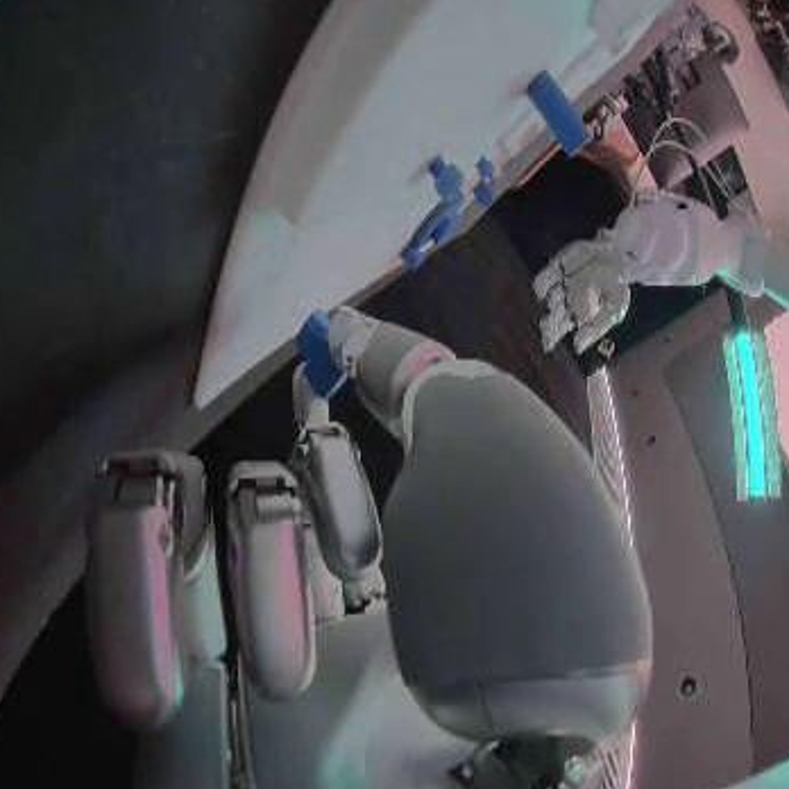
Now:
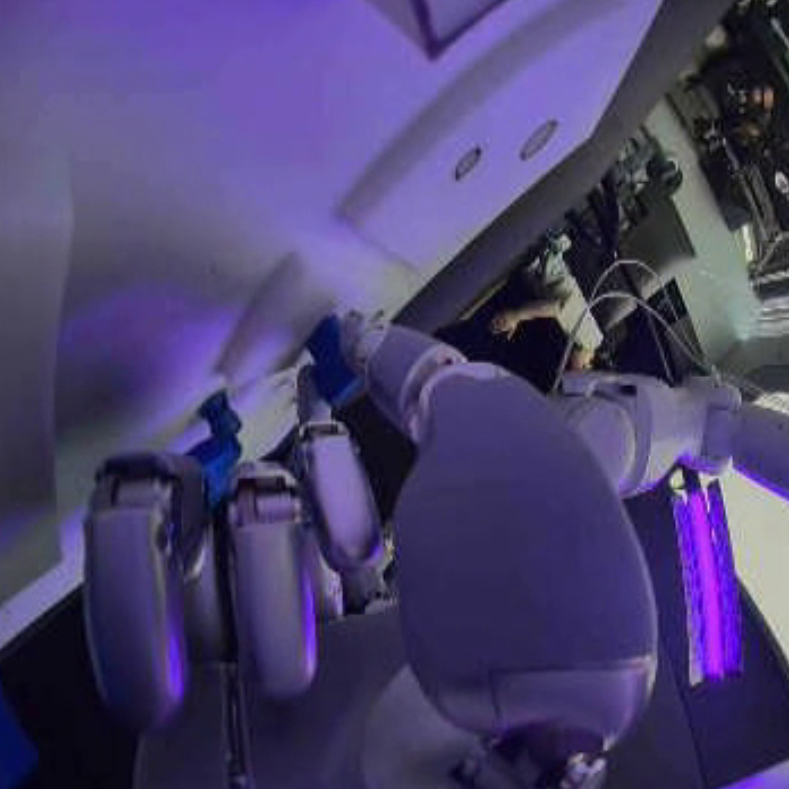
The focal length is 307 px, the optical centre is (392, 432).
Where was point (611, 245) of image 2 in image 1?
[665, 109]
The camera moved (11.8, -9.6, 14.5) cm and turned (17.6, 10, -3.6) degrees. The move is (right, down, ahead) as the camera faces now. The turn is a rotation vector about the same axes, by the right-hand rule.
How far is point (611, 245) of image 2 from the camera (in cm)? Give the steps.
In image 1: (665, 109)
Lens distortion: too large to triangulate
Depth ≈ 52.3 cm
